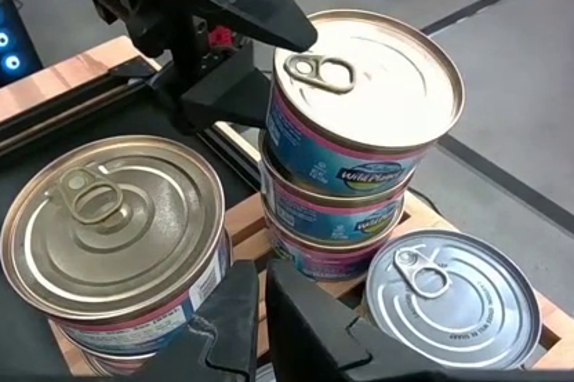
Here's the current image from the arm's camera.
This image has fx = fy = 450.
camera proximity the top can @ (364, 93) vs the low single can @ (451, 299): the top can
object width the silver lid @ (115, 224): 0.083 m
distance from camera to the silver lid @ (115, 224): 0.170 m
